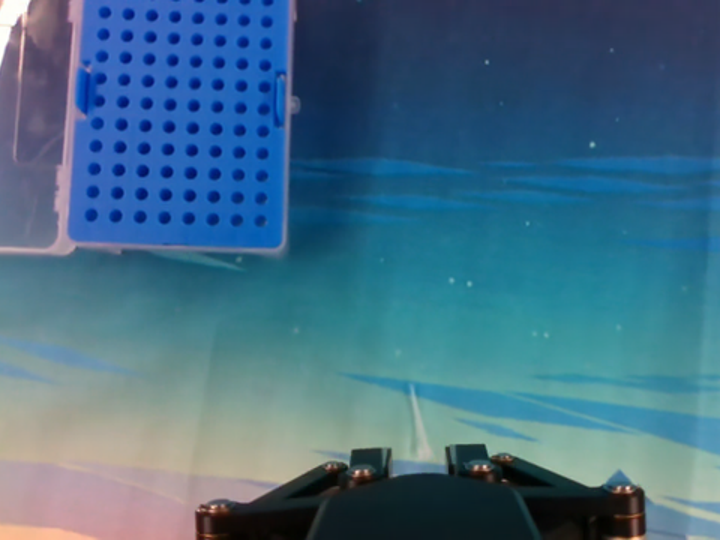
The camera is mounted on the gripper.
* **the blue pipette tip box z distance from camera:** 10.5 inches
